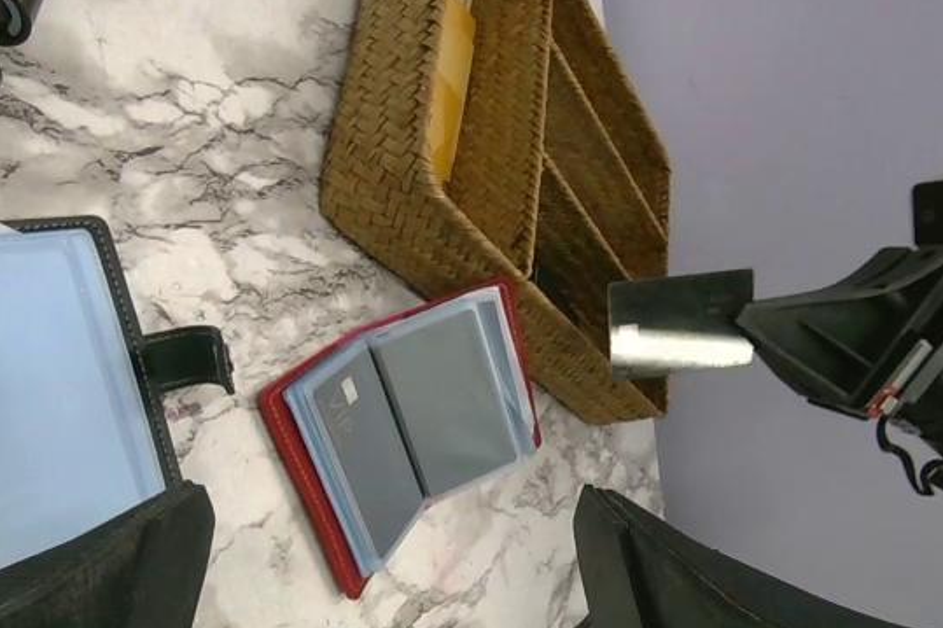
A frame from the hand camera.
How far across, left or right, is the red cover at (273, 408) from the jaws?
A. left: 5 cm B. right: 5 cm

A.

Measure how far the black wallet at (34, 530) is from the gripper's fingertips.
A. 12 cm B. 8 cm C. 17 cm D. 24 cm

A.

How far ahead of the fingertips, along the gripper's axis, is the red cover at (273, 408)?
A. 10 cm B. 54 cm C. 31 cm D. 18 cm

A.

